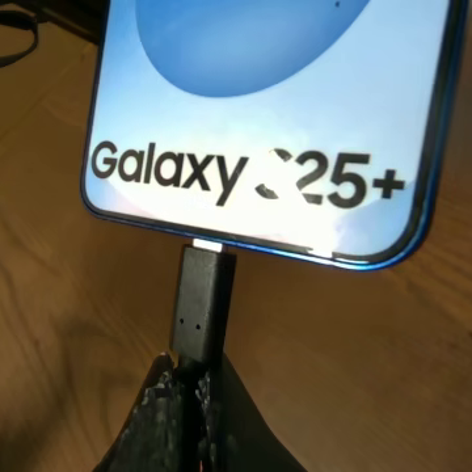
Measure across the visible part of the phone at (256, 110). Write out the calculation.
True size ≈ 7.5 cm
Opposite edges: (94, 86), (443, 139)
Size in pixels = √((443 - 94)² + (139 - 86)²) = 353 px
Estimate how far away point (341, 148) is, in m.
0.076
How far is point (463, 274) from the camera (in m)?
0.312
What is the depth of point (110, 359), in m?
0.417
